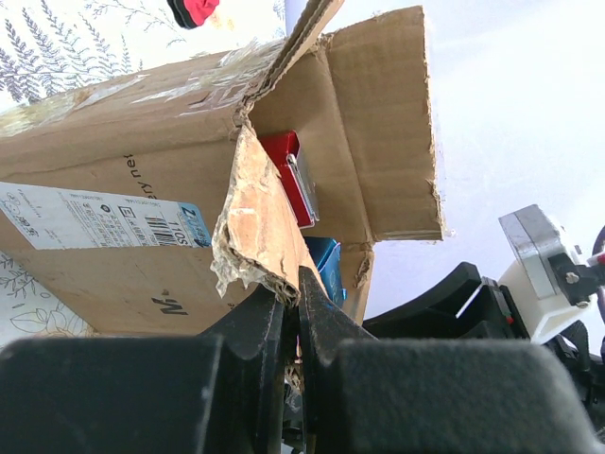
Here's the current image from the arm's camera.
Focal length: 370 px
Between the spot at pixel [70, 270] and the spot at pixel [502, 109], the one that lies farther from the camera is the spot at pixel [502, 109].
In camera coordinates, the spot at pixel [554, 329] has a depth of 8.2 in.
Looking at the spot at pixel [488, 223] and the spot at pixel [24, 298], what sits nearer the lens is the spot at pixel [24, 298].
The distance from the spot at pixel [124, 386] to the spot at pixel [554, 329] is 9.6 in.
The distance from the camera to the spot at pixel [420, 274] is 27.1 in.
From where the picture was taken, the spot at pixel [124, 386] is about 1.2 in away.
